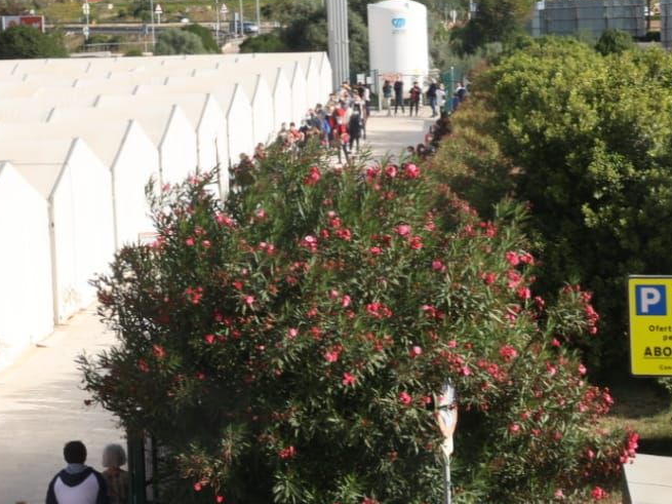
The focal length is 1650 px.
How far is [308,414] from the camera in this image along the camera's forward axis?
10.4 m

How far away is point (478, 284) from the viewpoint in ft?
36.0

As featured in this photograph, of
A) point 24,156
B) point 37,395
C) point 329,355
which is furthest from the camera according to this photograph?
point 24,156

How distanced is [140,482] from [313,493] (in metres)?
1.43

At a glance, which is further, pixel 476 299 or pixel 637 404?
pixel 637 404

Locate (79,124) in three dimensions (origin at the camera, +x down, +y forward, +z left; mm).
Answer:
(-2307, 30114, 4639)

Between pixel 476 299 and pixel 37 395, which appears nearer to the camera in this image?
pixel 476 299

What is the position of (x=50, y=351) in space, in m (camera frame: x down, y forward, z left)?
(1.32, 22.19, 3.79)

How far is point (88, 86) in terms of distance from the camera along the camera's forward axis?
147ft

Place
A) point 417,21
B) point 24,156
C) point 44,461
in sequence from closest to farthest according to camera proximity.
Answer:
point 44,461
point 24,156
point 417,21

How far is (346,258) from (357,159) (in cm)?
181

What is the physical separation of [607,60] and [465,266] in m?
14.9

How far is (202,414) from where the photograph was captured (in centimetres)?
1064

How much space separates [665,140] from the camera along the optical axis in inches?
679

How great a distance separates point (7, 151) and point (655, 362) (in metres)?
16.7

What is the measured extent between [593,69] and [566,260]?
14.0ft

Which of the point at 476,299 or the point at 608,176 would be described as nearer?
the point at 476,299

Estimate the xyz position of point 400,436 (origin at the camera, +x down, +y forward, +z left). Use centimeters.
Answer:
(117, 1046, -41)

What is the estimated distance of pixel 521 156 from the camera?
18.9 meters

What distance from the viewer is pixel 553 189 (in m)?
18.2

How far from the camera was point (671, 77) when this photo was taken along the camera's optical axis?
22.1 m

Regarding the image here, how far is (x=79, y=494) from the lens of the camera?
38.3 ft

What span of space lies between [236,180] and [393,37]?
54.9 metres
